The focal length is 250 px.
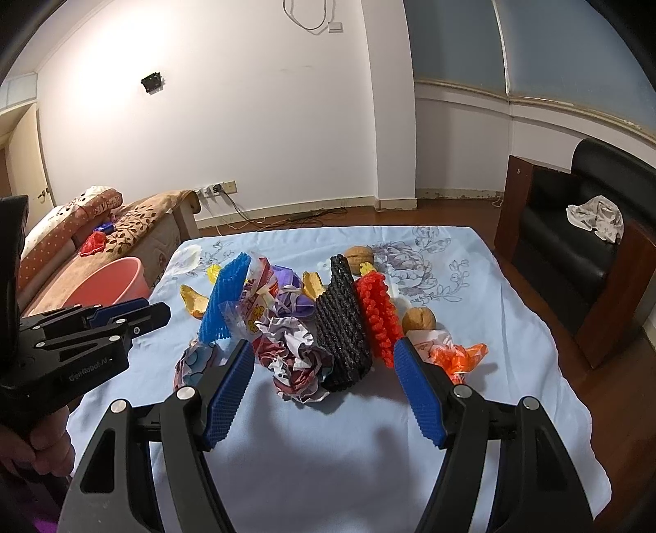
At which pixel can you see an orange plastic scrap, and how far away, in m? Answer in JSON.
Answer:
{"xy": [459, 355], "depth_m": 0.164}

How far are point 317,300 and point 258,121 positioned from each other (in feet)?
5.312

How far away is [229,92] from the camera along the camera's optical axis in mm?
1236

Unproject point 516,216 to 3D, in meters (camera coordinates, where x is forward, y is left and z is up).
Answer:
(0.937, -0.920, 0.301)

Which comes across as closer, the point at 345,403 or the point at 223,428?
the point at 223,428

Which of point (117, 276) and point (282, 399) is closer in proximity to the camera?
point (282, 399)

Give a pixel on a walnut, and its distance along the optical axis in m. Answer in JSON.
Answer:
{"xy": [418, 319], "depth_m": 0.218}

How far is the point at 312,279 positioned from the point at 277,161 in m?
1.535

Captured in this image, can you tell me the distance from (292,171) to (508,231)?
1398 mm

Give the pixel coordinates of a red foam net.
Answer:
(377, 316)

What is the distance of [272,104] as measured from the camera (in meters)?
1.329

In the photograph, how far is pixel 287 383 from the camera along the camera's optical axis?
17.0cm

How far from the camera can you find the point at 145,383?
20.6 cm

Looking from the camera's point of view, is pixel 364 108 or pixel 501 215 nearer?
pixel 501 215

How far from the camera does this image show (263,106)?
4.371 ft

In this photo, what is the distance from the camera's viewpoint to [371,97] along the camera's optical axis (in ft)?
4.124

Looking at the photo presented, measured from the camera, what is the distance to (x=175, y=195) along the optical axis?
0.856m

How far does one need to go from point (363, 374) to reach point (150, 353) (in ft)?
0.824

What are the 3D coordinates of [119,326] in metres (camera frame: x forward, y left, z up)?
(0.111, 0.123, -0.029)

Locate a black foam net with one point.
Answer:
(342, 328)

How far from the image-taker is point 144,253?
660 mm
